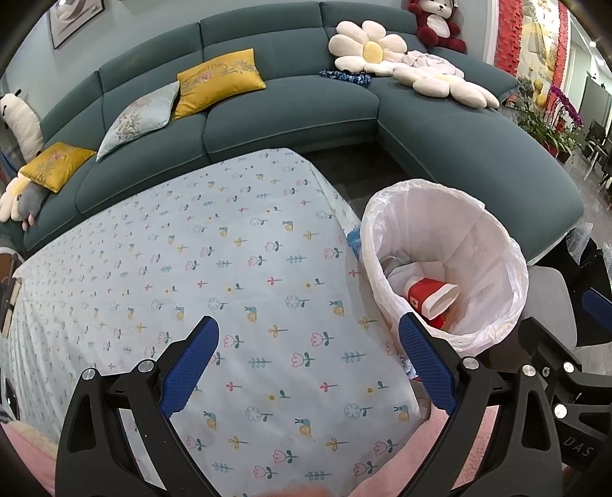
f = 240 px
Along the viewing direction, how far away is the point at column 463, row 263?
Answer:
about 14 in
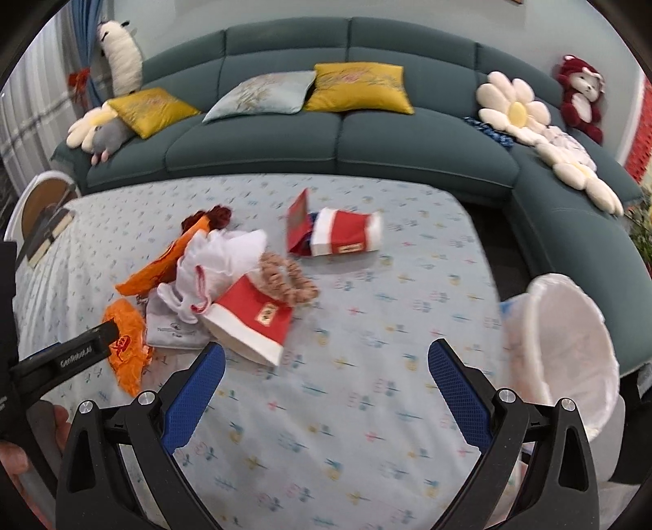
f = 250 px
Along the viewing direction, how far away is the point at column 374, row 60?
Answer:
about 36 in
